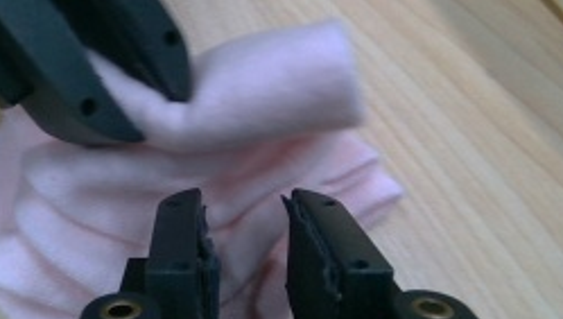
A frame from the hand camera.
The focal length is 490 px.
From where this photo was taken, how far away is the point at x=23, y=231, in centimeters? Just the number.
9.4
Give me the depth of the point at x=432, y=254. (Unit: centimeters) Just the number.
13.4
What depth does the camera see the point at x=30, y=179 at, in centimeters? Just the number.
9.6
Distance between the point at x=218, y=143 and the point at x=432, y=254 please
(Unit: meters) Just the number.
0.072
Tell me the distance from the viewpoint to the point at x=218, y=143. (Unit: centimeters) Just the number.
9.1
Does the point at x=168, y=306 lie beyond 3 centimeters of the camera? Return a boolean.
true
